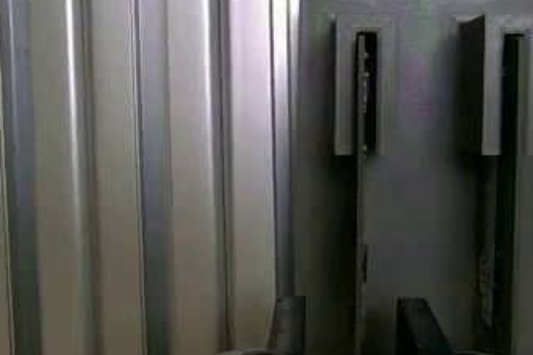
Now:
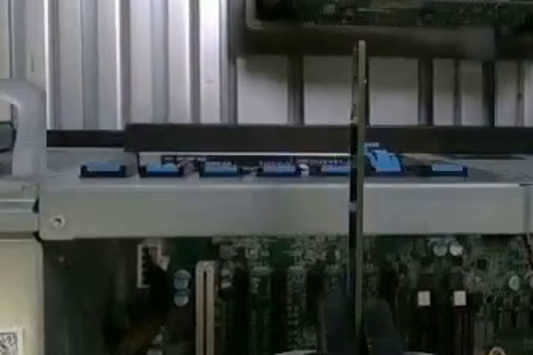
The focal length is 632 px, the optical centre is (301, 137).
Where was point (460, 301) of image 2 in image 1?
out of view
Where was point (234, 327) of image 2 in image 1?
out of view
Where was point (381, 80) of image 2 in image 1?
out of view
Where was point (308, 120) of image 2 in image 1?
out of view
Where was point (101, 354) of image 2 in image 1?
out of view
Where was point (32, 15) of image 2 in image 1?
out of view
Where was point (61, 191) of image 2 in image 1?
out of view
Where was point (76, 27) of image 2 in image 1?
out of view
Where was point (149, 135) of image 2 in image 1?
out of view
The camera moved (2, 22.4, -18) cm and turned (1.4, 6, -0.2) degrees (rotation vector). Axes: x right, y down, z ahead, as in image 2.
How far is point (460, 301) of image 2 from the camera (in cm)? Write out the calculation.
In image 1: out of view, so can't triangulate
Depth ≈ 35.0 cm
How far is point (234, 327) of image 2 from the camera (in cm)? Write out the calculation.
In image 1: out of view, so can't triangulate
Depth ≈ 35.4 cm
